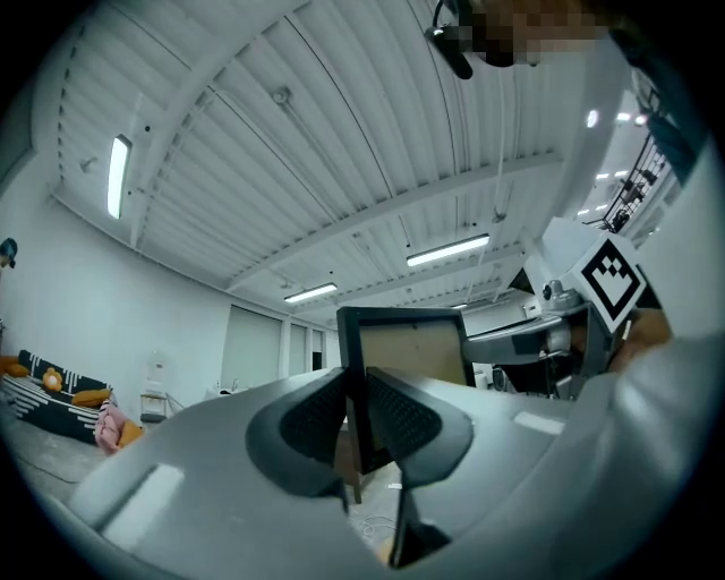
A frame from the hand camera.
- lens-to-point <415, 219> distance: 2.05 metres.
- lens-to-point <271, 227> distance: 1.95 metres.
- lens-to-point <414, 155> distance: 1.32 metres.
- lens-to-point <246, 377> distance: 3.04 metres.
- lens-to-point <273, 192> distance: 1.53 metres.
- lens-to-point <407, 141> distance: 1.20 metres.
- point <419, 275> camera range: 3.29 metres.
